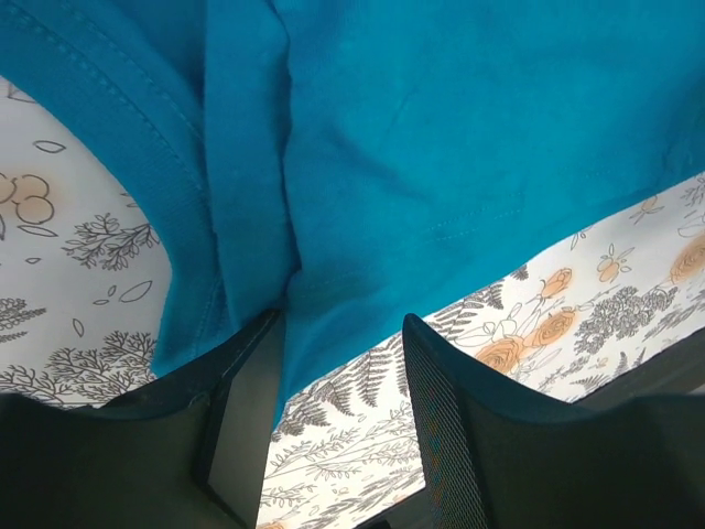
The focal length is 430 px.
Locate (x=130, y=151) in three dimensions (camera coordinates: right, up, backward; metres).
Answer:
(-0.052, 0.028, -0.104)

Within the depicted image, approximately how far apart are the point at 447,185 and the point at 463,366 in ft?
0.228

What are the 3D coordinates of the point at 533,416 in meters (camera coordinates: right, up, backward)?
(0.028, -0.022, -0.063)

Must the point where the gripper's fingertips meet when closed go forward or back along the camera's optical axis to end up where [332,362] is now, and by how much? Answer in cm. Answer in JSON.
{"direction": "forward", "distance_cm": 2.3}

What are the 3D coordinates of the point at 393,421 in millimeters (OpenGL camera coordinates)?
(28, -85, -239)

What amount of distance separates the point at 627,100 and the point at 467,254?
78mm

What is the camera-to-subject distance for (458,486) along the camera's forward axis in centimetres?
7.5

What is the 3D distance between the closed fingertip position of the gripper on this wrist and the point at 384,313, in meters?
0.027

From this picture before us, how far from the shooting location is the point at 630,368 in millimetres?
332

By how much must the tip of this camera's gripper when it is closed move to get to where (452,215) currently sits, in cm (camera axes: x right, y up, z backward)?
(4.0, 3.7, -0.4)

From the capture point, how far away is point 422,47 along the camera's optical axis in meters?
0.112

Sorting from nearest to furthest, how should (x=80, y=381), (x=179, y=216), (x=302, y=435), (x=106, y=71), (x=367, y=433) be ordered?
(x=106, y=71) < (x=179, y=216) < (x=80, y=381) < (x=302, y=435) < (x=367, y=433)

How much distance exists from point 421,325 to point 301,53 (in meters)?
0.079

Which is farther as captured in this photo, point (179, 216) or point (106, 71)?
point (179, 216)

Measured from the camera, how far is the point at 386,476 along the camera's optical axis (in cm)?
27.8

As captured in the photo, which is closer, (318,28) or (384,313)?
(318,28)

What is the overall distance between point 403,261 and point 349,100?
0.206 feet

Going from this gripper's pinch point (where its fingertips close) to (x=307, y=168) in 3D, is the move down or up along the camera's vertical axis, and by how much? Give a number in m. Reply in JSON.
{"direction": "up", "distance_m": 0.046}

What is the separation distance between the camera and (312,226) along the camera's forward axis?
131 millimetres

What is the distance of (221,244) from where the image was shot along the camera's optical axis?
0.125 metres

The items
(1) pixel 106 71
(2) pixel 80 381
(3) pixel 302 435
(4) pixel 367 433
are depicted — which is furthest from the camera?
(4) pixel 367 433

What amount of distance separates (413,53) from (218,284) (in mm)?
87

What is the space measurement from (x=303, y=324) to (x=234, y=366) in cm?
6.0

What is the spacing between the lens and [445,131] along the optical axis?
130mm

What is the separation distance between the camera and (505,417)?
0.059 meters

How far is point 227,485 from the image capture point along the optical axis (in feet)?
0.271

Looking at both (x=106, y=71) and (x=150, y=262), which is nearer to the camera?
(x=106, y=71)
